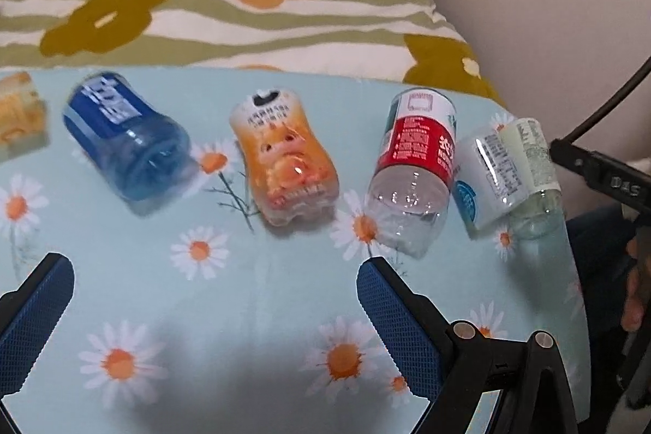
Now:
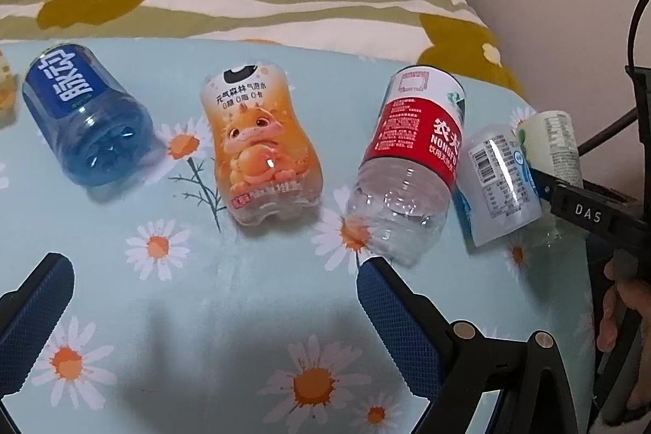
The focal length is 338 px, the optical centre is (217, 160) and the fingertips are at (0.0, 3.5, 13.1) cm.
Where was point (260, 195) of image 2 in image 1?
[293, 197]
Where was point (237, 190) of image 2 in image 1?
[274, 194]
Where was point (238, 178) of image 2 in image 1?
[274, 184]
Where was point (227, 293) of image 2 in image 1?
[264, 286]
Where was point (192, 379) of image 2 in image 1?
[237, 366]
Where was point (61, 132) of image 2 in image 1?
[114, 152]
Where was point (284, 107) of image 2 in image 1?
[304, 125]
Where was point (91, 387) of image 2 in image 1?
[145, 383]
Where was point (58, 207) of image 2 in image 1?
[101, 221]
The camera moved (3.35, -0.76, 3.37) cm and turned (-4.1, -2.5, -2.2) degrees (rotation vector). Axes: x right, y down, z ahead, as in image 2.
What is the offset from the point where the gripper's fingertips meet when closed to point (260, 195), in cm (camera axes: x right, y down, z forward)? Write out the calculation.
Match in image 1: (293, 197)
Lens distortion: small
With the camera's turn undone = (293, 197) rotated by (4.1, 2.5, 2.2) degrees = (307, 176)
Disparity in x = 307 - 260 = 47 px
Pixels from centre = 307 - 217 = 90 px
Depth = (focal length * move right - pixels from centre * move ahead) / disparity = (338 * 3.35 - 90 * 3.37) / 47 = (1132.3 - 303.3) / 47 = 829 / 47 = 17.6 cm
Right of the camera = (x - centre x) * depth / focal length = (260 - 217) * 17.6 / 338 = 2.2 cm
Down from the camera = (y - centre y) * depth / focal length = (195 - 160) * 17.6 / 338 = 1.8 cm
Offset = (right, down, depth) - fingertips = (2.2, 1.8, 17.6) - (0.0, 3.5, 13.1) = (2.2, -1.7, 4.5) cm
Would the fingertips close on that exact spot? no
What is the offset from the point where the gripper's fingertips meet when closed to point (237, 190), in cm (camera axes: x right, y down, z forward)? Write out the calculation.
Match in image 1: (274, 194)
Lens distortion: small
With the camera's turn undone = (274, 194) rotated by (4.1, 2.5, 2.2) degrees = (288, 172)
Disparity in x = 288 - 237 = 51 px
Pixels from centre = 288 - 217 = 71 px
Depth = (focal length * move right - pixels from centre * move ahead) / disparity = (338 * 3.35 - 71 * 3.37) / 51 = (1132.3 - 239.27) / 51 = 893.03 / 51 = 17.5 cm
Right of the camera = (x - centre x) * depth / focal length = (237 - 217) * 17.5 / 338 = 1.0 cm
Down from the camera = (y - centre y) * depth / focal length = (190 - 160) * 17.5 / 338 = 1.6 cm
Offset = (right, down, depth) - fingertips = (1.0, 1.6, 17.5) - (0.0, 3.5, 13.1) = (1.0, -1.9, 4.4) cm
Would the fingertips close on that exact spot? no
